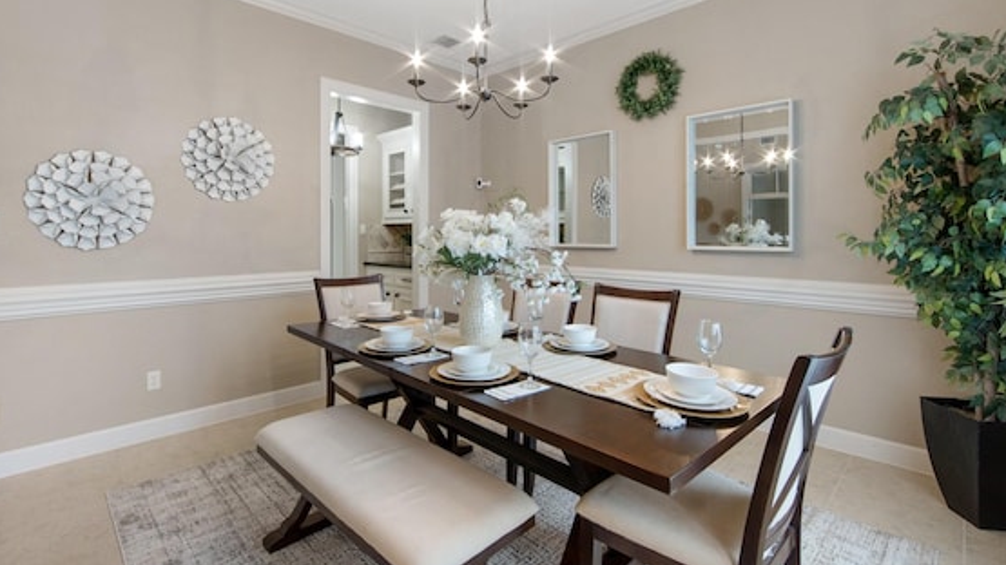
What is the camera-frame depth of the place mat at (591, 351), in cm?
211.7
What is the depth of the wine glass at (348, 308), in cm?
275.5
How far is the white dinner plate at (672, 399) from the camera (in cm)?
146.6
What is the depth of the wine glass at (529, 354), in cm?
166.7
